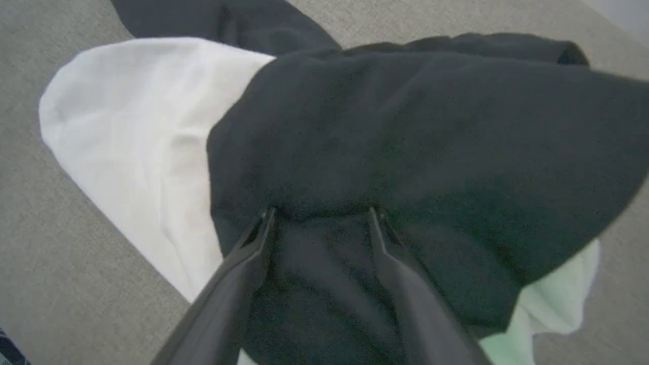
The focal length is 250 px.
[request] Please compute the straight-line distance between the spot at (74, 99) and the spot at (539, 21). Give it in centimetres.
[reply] roughly 31.6 centimetres
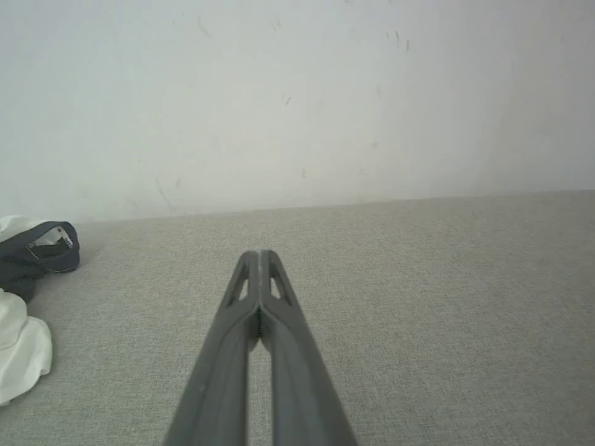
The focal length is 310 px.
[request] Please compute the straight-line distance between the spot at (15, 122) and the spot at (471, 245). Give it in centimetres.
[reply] roughly 67.1 centimetres
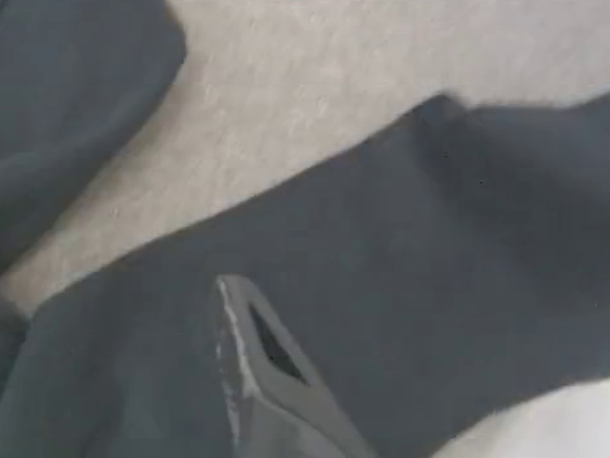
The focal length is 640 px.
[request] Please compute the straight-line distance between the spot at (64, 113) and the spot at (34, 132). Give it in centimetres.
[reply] roughly 1.0 centimetres
